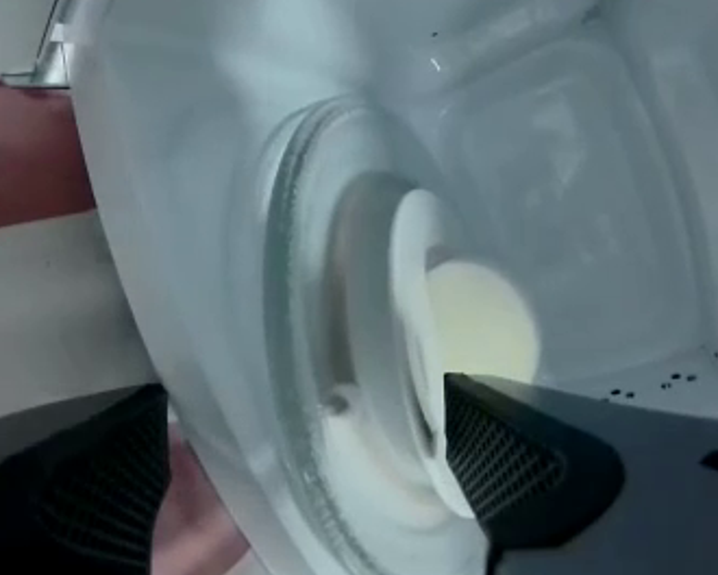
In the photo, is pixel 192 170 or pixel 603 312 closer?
pixel 192 170

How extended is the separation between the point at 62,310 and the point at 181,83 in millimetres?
76

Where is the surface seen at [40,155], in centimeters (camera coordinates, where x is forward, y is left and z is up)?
(6.9, 10.1, 3.8)

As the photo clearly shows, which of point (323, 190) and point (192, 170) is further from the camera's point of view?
point (323, 190)

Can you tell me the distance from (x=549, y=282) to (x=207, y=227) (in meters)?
0.277

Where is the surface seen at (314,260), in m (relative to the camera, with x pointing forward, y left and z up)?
(0.101, 0.014, 0.008)

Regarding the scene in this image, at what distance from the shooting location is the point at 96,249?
8.5 centimetres

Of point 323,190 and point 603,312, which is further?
point 603,312

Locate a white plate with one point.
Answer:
(416, 306)

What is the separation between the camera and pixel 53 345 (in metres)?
0.072

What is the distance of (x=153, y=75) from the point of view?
62 millimetres

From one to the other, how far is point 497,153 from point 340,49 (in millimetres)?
171

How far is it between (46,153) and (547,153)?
306 mm

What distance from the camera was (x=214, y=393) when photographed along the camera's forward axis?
0.236 feet

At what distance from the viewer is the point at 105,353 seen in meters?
0.084

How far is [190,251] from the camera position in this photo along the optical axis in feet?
0.231

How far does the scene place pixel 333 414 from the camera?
9.7 cm

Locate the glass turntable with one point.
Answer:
(316, 393)

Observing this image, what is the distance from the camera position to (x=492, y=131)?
245 millimetres
